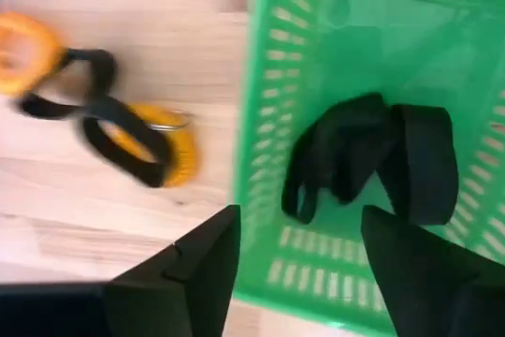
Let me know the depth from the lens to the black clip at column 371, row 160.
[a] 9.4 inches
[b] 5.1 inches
[b]
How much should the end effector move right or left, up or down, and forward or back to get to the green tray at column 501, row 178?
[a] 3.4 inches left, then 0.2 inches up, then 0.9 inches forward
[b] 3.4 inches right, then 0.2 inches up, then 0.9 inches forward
[b]
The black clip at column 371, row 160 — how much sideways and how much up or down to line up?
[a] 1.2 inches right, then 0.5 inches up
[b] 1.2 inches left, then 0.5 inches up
[a]
